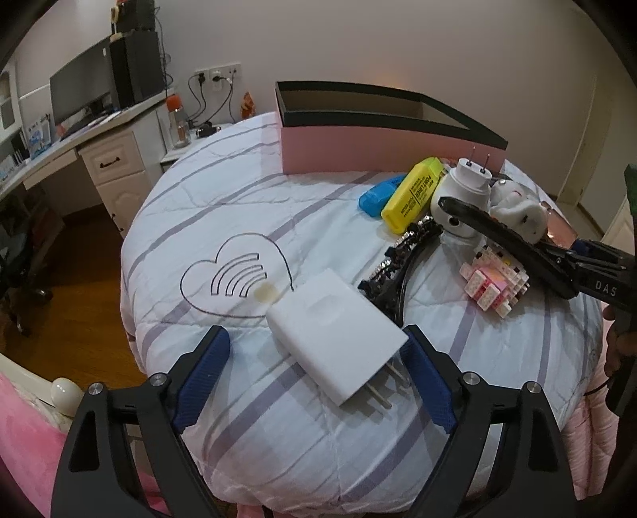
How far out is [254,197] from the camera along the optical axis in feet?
0.605

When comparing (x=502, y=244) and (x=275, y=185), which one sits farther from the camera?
(x=275, y=185)

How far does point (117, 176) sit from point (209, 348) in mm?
1061

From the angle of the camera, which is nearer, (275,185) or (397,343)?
(397,343)

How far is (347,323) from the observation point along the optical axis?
0.094 m

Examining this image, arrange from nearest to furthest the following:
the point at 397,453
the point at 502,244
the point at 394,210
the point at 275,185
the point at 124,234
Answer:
the point at 397,453
the point at 502,244
the point at 394,210
the point at 275,185
the point at 124,234

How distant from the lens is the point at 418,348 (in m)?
0.089

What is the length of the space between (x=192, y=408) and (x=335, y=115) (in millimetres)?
216

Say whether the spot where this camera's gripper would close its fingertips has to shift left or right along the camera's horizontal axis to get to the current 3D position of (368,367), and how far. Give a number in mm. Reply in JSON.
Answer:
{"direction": "right", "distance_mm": 21}

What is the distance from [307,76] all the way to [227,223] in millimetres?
1270

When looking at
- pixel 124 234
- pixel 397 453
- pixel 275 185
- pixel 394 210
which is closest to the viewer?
pixel 397 453

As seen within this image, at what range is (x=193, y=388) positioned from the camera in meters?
0.071

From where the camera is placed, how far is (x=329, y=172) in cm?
21.5

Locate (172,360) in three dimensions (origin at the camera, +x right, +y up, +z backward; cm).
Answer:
(-6.9, -4.9, -10.0)

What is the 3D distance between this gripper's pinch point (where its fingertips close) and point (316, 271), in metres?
0.030

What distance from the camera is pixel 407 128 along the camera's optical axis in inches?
7.61

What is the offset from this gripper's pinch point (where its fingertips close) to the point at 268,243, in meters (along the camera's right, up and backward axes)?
(-0.027, 0.046, -0.020)

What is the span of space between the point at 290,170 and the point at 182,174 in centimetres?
11.4

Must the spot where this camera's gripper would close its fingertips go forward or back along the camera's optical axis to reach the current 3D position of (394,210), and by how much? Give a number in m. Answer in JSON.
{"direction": "forward", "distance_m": 0.022}

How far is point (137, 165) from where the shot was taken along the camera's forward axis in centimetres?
72.8

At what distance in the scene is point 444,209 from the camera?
127 mm

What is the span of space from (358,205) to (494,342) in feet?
0.438

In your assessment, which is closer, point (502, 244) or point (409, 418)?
point (409, 418)

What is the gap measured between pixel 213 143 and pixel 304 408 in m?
0.304

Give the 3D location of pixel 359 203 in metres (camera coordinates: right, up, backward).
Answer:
(0.035, 0.043, -0.176)

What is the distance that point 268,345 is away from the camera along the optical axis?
0.354ft

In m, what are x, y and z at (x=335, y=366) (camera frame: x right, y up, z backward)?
(0.009, -0.038, -0.084)
